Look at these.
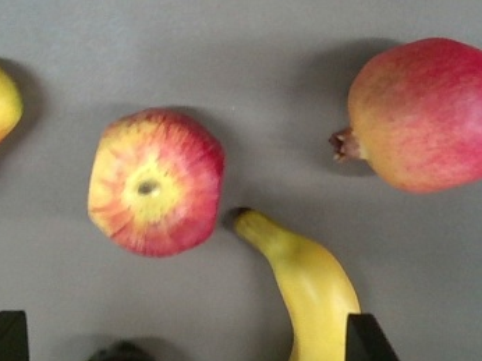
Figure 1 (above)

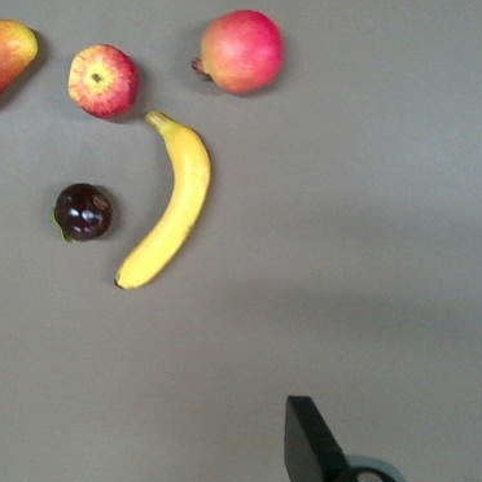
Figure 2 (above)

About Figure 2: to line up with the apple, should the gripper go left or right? left
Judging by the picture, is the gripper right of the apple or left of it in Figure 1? right
